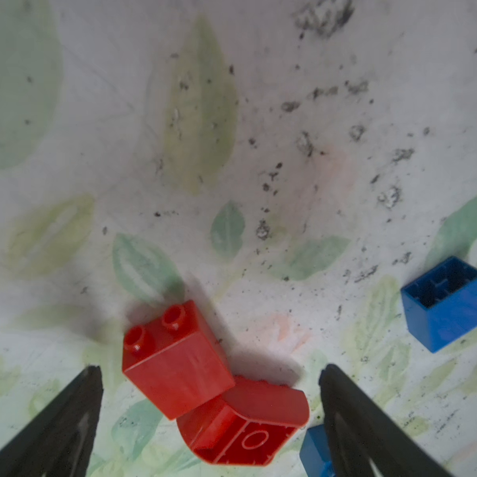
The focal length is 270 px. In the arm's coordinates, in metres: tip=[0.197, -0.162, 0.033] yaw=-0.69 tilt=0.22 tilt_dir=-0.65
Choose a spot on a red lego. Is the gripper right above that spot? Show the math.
Red lego: at (172, 358)
Where the gripper would land: (210, 366)
Error right in the picture ≈ -0.013 m
Error up in the picture ≈ 0.008 m
Picture right, in the arm's axes = (cos(yaw), sin(yaw)) = (cos(-0.69), sin(-0.69)) = (0.771, -0.637)
Picture up, in the arm's axes = (-sin(yaw), cos(yaw)) = (0.637, 0.771)
Move = error right * picture right + error up * picture up = -0.013 * (0.771, -0.637) + 0.008 * (0.637, 0.771) = (-0.005, 0.014) m
New position = tip + move = (0.197, -0.162) + (-0.005, 0.014) = (0.192, -0.148) m
Distance to move = sqrt((-0.005)^2 + 0.014^2) = 0.015 m
Lined up (within 0.02 m)? 0.015 < 0.02, so yes
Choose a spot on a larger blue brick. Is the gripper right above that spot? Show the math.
Larger blue brick: at (445, 297)
Where the gripper would land: (210, 366)
Error right in the picture ≈ 0.114 m
Error up in the picture ≈ 0.006 m
Picture right, in the arm's axes = (cos(yaw), sin(yaw)) = (cos(-0.69), sin(-0.69)) = (0.771, -0.637)
Picture up, in the arm's axes = (-sin(yaw), cos(yaw)) = (0.637, 0.771)
Move = error right * picture right + error up * picture up = 0.114 * (0.771, -0.637) + 0.006 * (0.637, 0.771) = (0.092, -0.068) m
New position = tip + move = (0.197, -0.162) + (0.092, -0.068) = (0.289, -0.230) m
Distance to move = sqrt(0.092^2 + (-0.068)^2) = 0.114 m
Lined up (within 0.02 m)? 0.114 >= 0.02, so no
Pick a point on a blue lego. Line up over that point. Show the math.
Blue lego: at (315, 452)
Where the gripper would land: (210, 366)
Error right in the picture ≈ 0.067 m
Error up in the picture ≈ -0.100 m
Picture right, in the arm's axes = (cos(yaw), sin(yaw)) = (cos(-0.69), sin(-0.69)) = (0.771, -0.637)
Picture up, in the arm's axes = (-sin(yaw), cos(yaw)) = (0.637, 0.771)
Move = error right * picture right + error up * picture up = 0.067 * (0.771, -0.637) + (-0.100) * (0.637, 0.771) = (-0.012, -0.120) m
New position = tip + move = (0.197, -0.162) + (-0.012, -0.120) = (0.185, -0.282) m
Distance to move = sqrt((-0.012)^2 + (-0.120)^2) = 0.121 m
Lined up to begin with (within 0.02 m)? 0.121 >= 0.02, so no
